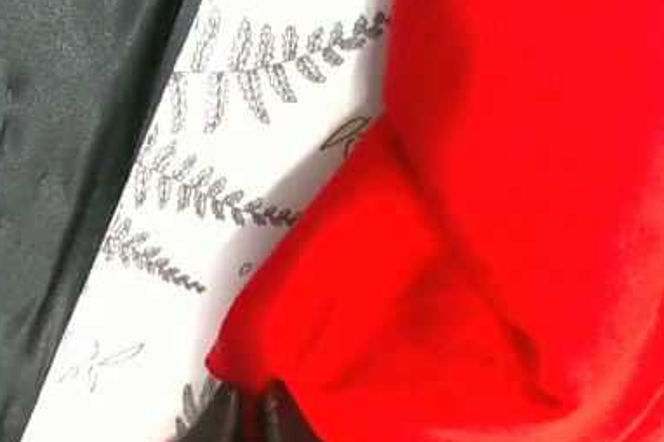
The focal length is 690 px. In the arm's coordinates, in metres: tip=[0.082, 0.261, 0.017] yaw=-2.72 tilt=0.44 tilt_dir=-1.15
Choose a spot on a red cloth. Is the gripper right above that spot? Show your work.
Red cloth: pixel (541, 298)
Where the gripper would land: (251, 383)
Gap right in the image ~ 0.052 m
Gap up in the image ~ 0.030 m
Image right, in the arm's axes = (cos(yaw), sin(yaw)) = (cos(-2.72), sin(-2.72)) = (-0.912, -0.409)
Image up, in the arm's axes = (-sin(yaw), cos(yaw)) = (0.409, -0.912)
Move = gap right * image right + gap up * image up = 0.052 * (-0.912, -0.409) + 0.030 * (0.409, -0.912) = (-0.035, -0.049) m
Target = tip + move = (0.082, 0.261) + (-0.035, -0.049) = (0.047, 0.212) m
Distance to move = sqrt((-0.035)**2 + (-0.049)**2) = 0.060 m
Lined up (within 0.02 m)? 0.060 >= 0.02, so no
